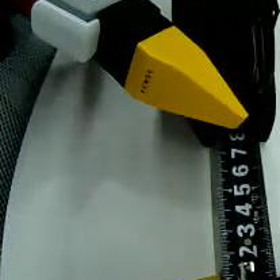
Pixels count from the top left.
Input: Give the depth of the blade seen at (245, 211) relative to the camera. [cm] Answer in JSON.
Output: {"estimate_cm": 11.0}
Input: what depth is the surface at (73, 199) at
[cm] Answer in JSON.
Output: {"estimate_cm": 17.7}
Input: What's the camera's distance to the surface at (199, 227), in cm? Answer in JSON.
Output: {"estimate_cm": 13.9}
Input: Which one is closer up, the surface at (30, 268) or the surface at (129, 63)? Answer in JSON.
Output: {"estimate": "surface at (129, 63)"}
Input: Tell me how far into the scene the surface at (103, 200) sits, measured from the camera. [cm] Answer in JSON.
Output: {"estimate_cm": 16.8}
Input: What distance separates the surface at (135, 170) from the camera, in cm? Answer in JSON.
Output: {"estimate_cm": 16.9}
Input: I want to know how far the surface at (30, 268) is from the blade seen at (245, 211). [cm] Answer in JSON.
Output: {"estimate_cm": 14.2}
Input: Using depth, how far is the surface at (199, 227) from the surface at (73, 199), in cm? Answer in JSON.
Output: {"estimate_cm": 8.2}
